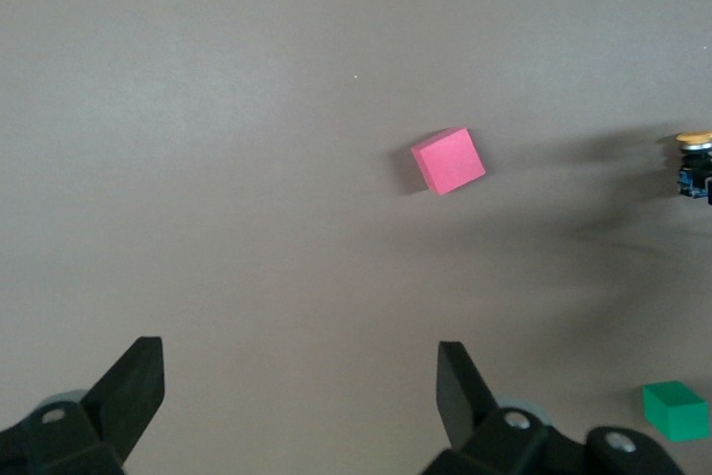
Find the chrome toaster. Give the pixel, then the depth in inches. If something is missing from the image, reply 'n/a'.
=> n/a
